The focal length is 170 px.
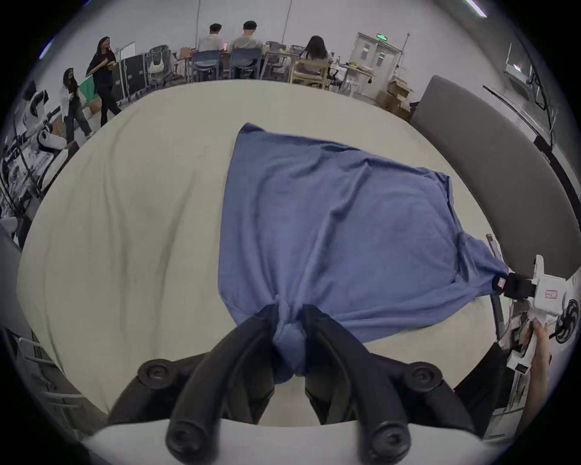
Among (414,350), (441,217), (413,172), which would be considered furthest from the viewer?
(413,172)

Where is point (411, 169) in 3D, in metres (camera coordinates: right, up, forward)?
(0.343, 0.183, 0.389)

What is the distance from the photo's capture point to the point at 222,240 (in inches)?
8.40

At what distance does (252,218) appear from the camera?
0.237 metres

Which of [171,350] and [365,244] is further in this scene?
[365,244]

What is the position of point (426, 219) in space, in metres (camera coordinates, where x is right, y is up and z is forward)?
(0.301, 0.031, 0.305)

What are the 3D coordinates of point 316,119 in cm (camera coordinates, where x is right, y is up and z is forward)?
(8.8, 38.3, 49.4)

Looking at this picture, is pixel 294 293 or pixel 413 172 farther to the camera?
pixel 413 172

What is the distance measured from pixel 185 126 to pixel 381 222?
1.763 ft

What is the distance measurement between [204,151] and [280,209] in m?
0.223

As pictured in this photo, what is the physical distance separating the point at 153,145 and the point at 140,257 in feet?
1.038

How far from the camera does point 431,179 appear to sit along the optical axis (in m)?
0.386

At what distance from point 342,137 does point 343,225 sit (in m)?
0.337

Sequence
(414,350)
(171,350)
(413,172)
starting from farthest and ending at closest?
(413,172), (414,350), (171,350)

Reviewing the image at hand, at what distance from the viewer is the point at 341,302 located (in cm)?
19.4

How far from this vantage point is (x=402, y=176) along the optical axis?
368 mm

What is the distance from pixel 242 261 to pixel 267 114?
478 mm

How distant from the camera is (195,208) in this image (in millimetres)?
232

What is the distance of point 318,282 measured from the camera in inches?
7.93

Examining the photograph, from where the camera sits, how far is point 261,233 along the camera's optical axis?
22.7 cm

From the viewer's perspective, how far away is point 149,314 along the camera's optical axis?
14.5 centimetres

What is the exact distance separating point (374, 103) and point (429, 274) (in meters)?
5.984

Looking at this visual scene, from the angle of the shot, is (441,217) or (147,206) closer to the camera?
(147,206)
